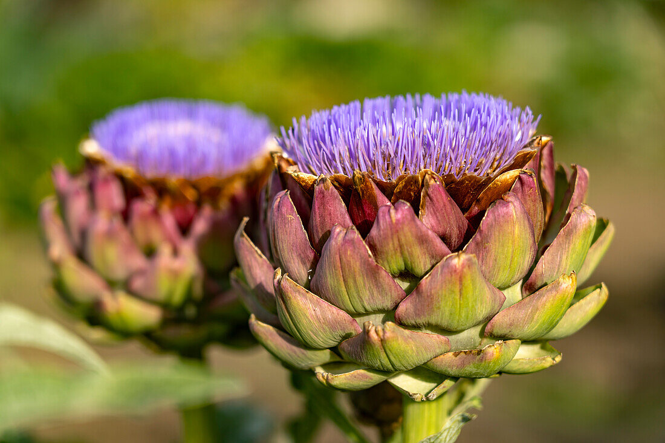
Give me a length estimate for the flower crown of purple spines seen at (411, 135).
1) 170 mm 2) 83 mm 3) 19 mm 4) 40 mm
2) 83 mm
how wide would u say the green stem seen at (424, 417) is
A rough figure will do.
16 mm
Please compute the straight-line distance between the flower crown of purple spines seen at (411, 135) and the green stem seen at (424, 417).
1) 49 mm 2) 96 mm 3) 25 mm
2) 96 mm
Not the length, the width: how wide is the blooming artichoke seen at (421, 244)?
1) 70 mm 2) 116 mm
2) 116 mm
